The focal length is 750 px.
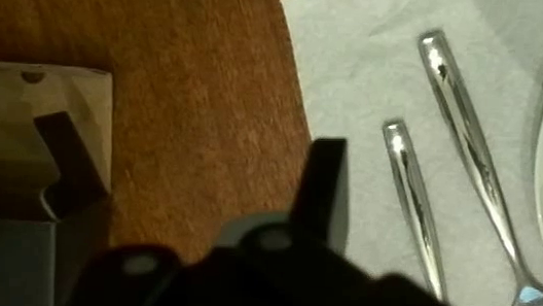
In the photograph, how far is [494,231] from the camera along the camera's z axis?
0.389m

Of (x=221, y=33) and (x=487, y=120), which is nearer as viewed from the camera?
(x=487, y=120)

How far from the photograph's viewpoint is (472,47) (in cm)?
38.2

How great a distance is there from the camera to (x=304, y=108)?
403 millimetres

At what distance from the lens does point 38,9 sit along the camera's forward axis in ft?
1.394

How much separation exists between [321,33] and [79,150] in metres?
0.139

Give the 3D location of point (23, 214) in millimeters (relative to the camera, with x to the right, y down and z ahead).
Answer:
(-110, 27, 371)

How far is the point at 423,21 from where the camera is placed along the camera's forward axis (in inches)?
15.19

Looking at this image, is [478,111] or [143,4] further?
[143,4]

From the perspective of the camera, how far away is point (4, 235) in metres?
0.370

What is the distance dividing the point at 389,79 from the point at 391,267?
0.100 metres

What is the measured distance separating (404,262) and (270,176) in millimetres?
85

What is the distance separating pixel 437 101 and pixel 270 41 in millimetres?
94

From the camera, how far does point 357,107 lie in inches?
15.68

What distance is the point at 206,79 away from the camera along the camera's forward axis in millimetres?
413

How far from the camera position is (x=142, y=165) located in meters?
0.426

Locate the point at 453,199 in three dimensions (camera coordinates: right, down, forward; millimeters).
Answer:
(96, 25, 393)

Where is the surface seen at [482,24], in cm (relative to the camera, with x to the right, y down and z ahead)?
(11.0, -6.7, 37.9)

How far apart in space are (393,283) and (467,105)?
30.2cm

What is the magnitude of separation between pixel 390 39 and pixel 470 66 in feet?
0.146

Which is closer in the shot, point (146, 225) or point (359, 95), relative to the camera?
point (359, 95)
